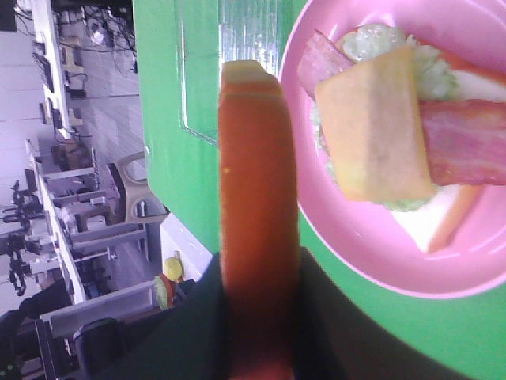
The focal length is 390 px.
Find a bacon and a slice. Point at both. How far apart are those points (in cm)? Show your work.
Bacon: pixel (464, 132), depth ≈ 20.3 cm
Slice: pixel (368, 103), depth ≈ 24.5 cm
Offset in the image plane ≈ 4.3 cm
Depth offset = 24.5 - 20.3 = 4.2 cm
Total distance = sqrt(offset in the image plane^2 + depth offset^2) = sqrt(4.3^2 + 4.2^2) = 6.0 cm
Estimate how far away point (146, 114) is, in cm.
72.4
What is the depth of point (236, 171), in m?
0.09
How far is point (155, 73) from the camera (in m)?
0.65
